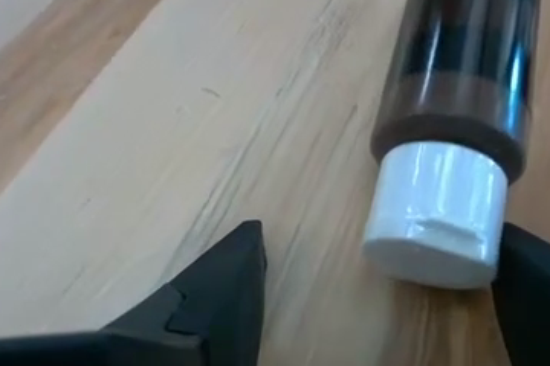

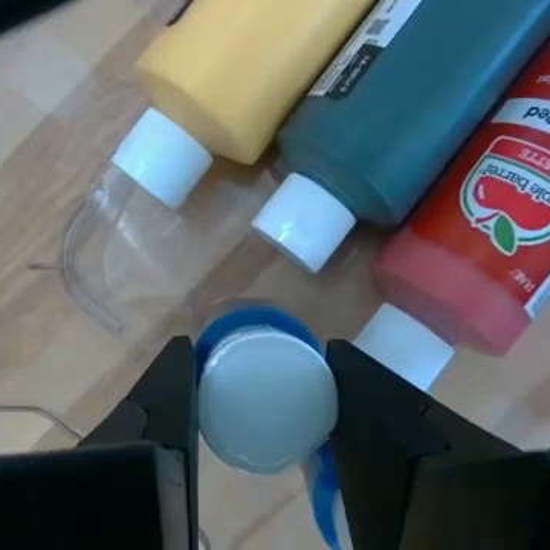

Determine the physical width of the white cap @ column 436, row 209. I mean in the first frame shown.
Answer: 2.4 cm
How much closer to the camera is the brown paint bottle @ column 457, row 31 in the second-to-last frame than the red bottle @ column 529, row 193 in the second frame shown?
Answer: 3.5 cm
